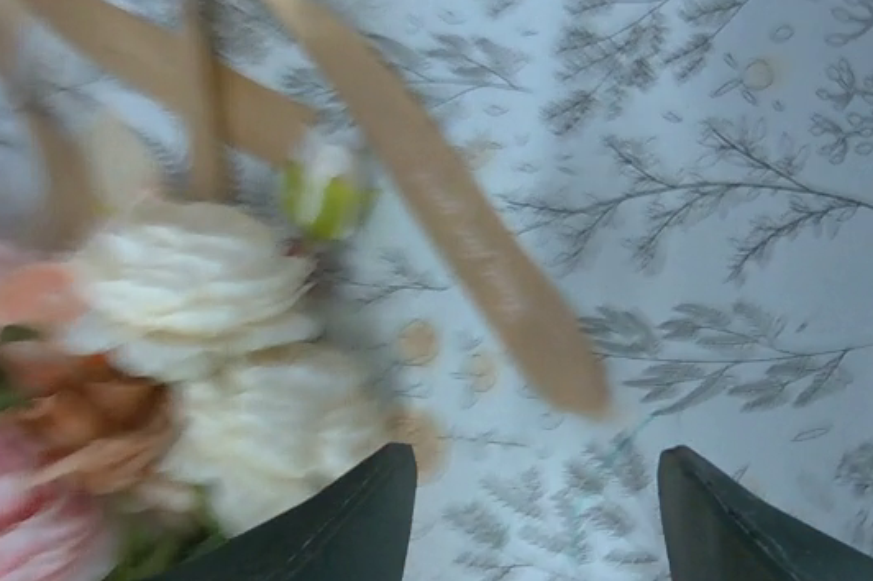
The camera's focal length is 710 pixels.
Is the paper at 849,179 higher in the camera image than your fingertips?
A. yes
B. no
A. yes
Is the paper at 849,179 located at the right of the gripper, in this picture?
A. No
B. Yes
B. Yes
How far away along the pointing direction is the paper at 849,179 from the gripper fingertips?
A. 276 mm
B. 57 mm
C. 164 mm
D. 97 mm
D. 97 mm
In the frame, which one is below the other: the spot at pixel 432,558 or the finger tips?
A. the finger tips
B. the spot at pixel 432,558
B. the spot at pixel 432,558
